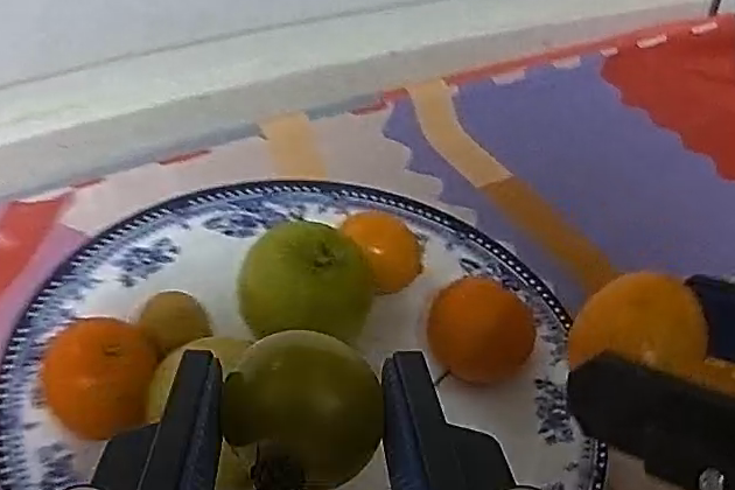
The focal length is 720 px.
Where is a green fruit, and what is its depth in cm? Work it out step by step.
Pixel: (306, 273)
Edges: (238, 277), (372, 281)
Apparent size = sqrt((372 - 238)^2 + (281 - 277)^2) = 134 px
Physical size ≈ 4.7 cm
Depth = focal length * physical size / apparent size = 720 * 4.7 / 134 = 25.3 cm
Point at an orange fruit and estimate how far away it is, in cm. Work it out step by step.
Pixel: (481, 331)
Edges: (452, 374), (505, 289)
Apparent size = sqrt((505 - 452)^2 + (374 - 289)^2) = 100 px
Physical size ≈ 3.6 cm
Depth = focal length * physical size / apparent size = 720 * 3.6 / 100 = 25.9 cm
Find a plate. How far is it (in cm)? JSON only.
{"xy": [189, 242], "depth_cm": 30.1}
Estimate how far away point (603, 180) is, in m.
0.36
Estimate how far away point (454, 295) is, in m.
0.25
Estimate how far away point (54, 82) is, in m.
0.31
